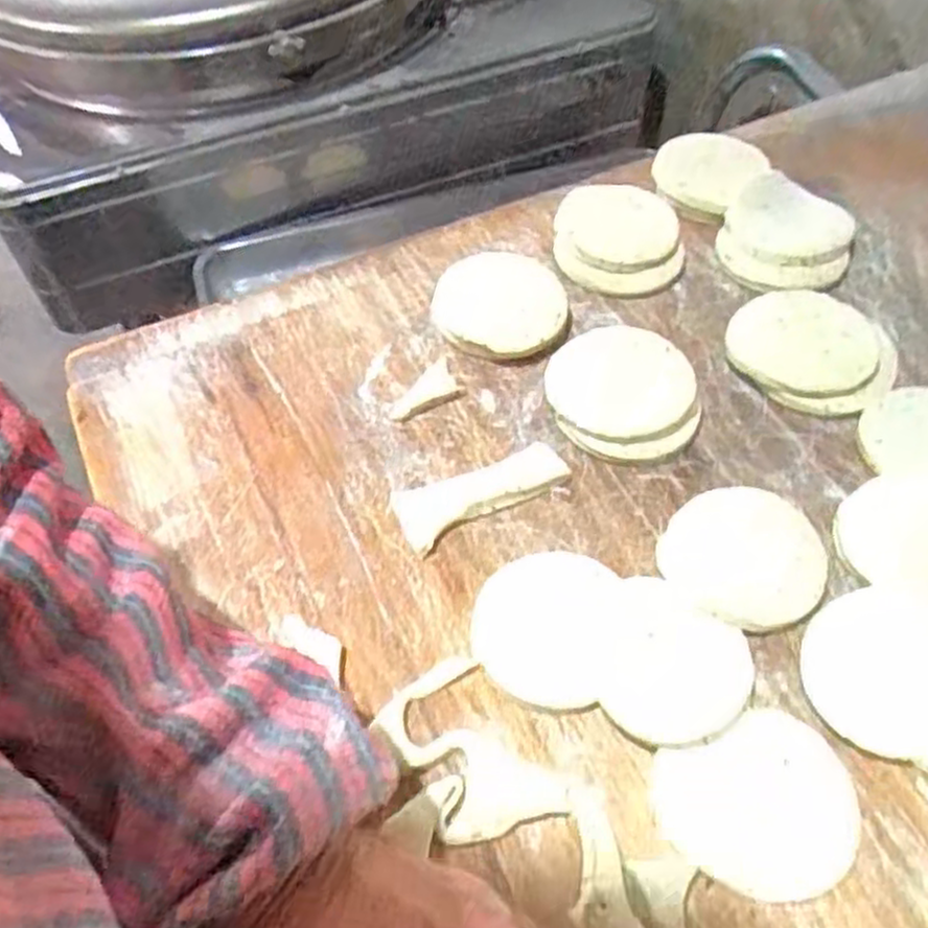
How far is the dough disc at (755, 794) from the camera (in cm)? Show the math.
Opposite edges: (652, 805), (859, 805)
Physical size ~ 8.5 cm
Apparent size = 859 - 652 = 207 px
Focal length ~ 830 px
Depth = focal length * physical size / apparent size = 830 * 8.5 / 207 = 34.1 cm
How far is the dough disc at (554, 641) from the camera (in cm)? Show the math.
Opposite edges: (549, 551), (549, 710)
Physical size ~ 7.5 cm
Apparent size = 710 - 551 = 159 px
Depth = focal length * physical size / apparent size = 830 * 7.5 / 159 = 39.2 cm
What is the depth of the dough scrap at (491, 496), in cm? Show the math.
Opposite edges: (401, 532), (555, 451)
Physical size ~ 8.9 cm
Apparent size = sqrt((555 - 401)**2 + (532 - 451)**2) = 174 px
Depth = focal length * physical size / apparent size = 830 * 8.9 / 174 = 42.5 cm
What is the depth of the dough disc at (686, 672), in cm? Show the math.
Opposite edges: (657, 578), (657, 747)
Physical size ~ 7.6 cm
Apparent size = 747 - 578 = 169 px
Depth = focal length * physical size / apparent size = 830 * 7.6 / 169 = 37.3 cm
